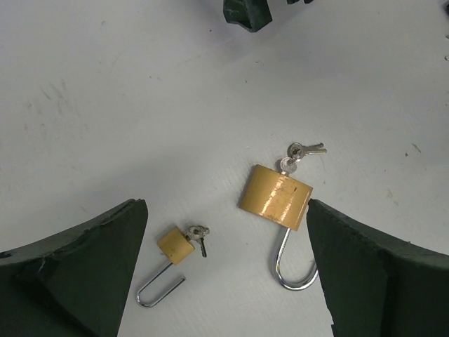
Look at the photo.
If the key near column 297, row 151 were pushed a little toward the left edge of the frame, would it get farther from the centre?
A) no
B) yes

A)

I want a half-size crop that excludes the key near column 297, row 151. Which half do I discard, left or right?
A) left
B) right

B)

